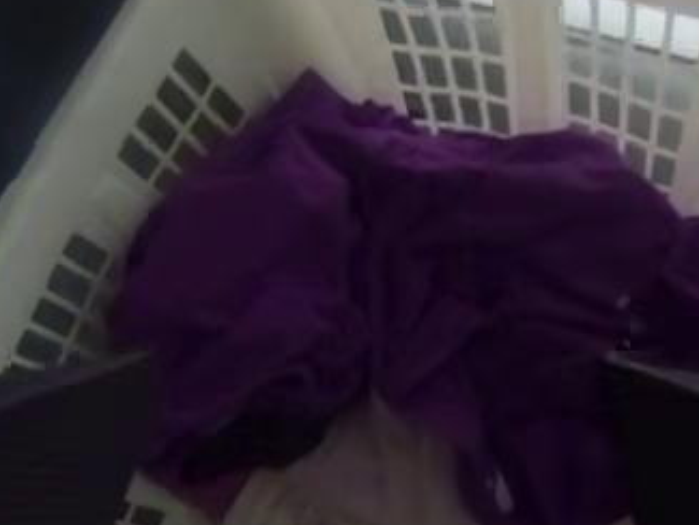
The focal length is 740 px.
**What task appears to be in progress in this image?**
The gripper appears to be handling laundry, either picking it up from a container or placing it there.

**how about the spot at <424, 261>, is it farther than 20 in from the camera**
no

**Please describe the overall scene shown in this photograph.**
A dimly lit, slightly blurry view looks down into a white plastic basket with a grid of openings in its sides. Rumpled purple fabric fills much of it, with a paler piece of fabric visible at the bottom. Dark gripper fingers extend into the view from the lower left and lower right.

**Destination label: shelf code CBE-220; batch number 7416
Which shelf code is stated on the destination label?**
The stated shelf code is CBE-220.

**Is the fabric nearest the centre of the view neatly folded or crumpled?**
It is crumpled rather than neatly folded.

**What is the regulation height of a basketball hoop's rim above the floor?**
10 feet (about 3.05 metres)

